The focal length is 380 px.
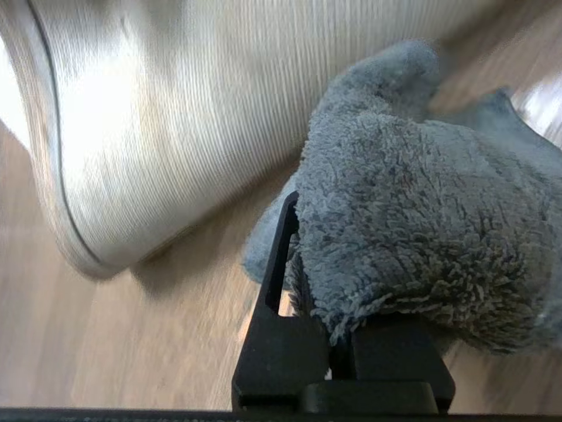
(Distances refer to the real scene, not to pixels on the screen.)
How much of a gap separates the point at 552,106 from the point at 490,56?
0.133 ft

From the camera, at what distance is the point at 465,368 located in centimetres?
20.5

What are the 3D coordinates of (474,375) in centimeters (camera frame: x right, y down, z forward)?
(10.8, 9.2, 20.5)

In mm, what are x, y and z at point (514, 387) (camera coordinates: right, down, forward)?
(125, 94, 196)

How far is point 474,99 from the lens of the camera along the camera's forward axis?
0.668ft

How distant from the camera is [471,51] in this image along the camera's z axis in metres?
0.204

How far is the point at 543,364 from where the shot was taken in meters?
0.189

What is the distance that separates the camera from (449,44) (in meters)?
0.210

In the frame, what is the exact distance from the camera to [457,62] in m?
0.208

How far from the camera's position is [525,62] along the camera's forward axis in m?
0.188

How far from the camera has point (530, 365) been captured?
192mm
